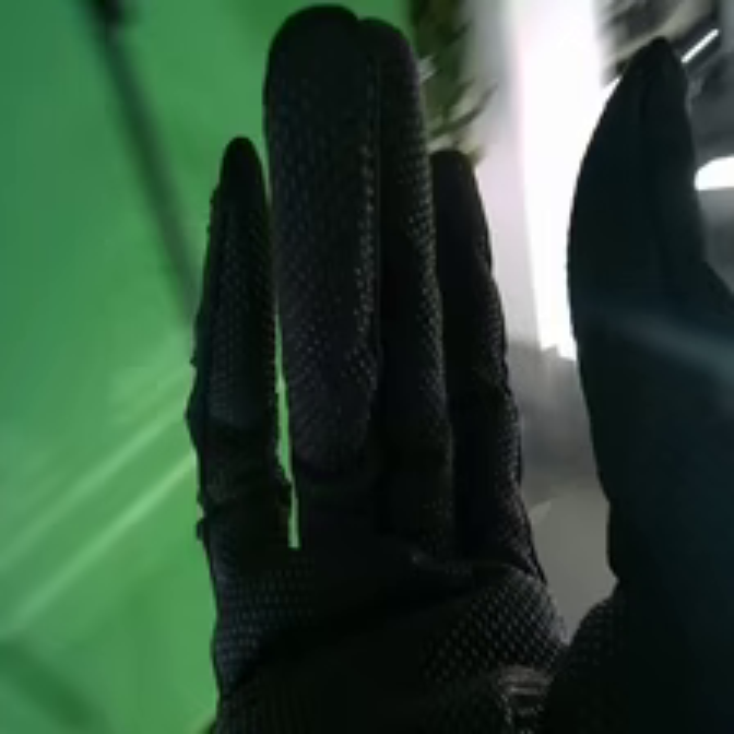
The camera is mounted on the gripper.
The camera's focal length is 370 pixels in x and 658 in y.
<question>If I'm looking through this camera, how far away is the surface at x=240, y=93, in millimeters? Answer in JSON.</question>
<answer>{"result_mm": 1119}</answer>
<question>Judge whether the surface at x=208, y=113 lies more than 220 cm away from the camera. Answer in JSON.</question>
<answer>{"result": false}</answer>
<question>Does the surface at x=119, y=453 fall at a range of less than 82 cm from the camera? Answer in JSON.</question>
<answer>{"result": false}</answer>
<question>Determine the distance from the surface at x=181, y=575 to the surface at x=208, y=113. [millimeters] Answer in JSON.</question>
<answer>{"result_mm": 815}</answer>
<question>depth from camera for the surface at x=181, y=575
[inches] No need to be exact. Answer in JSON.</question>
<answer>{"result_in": 47}</answer>
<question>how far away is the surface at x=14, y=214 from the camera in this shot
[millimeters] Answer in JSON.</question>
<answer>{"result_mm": 921}</answer>
